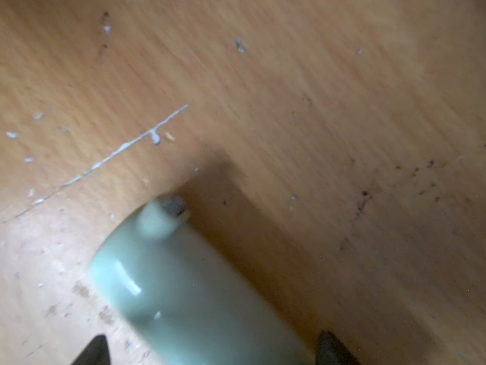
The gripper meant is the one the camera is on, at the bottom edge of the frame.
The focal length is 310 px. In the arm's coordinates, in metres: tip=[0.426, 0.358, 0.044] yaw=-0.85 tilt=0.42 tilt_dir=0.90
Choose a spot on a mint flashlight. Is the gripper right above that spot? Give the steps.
Mint flashlight: at (188, 306)
Where the gripper would land: (207, 304)
Gap right in the image ~ -0.004 m
Gap up in the image ~ 0.013 m
Image right, in the arm's axes = (cos(yaw), sin(yaw)) = (cos(-0.85), sin(-0.85)) = (0.660, -0.751)
Image up, in the arm's axes = (-sin(yaw), cos(yaw)) = (0.751, 0.660)
Move = gap right * image right + gap up * image up = -0.004 * (0.660, -0.751) + 0.013 * (0.751, 0.660) = (0.007, 0.012) m
Goal = tip + move = (0.426, 0.358) + (0.007, 0.012) = (0.433, 0.370) m
Distance to move = sqrt(0.007**2 + 0.012**2) = 0.014 m
Lined up (within 0.02 m)? 0.014 < 0.02, so yes
